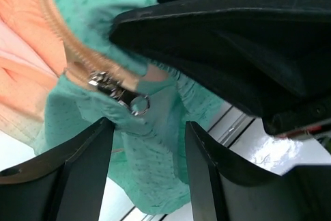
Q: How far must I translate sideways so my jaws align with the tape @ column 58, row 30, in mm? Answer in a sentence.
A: The arm's lateral step to align the jaws with the tape @ column 58, row 30 is 30 millimeters to the left.
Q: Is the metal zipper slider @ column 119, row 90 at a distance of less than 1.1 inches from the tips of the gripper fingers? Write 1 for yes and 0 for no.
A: 0
